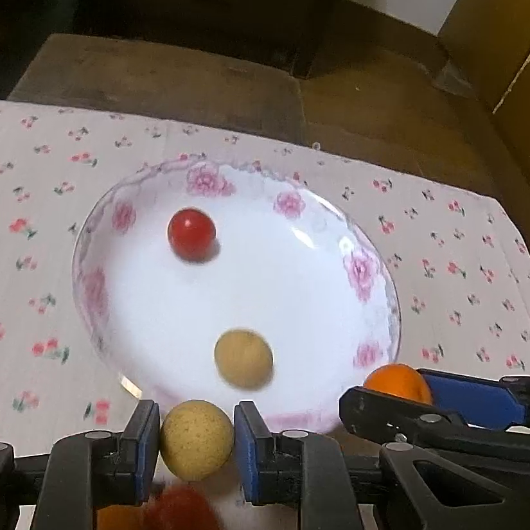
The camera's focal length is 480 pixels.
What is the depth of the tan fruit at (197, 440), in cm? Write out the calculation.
Physical size ≈ 2.6 cm
Opposite edges: (197, 400), (197, 481)
Apparent size = 481 − 400 = 81 px
Depth = focal length × physical size ÷ apparent size = 480 × 2.6 ÷ 81 = 15.4 cm
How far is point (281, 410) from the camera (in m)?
0.245
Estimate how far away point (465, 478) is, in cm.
7.8
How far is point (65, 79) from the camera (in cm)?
40.4
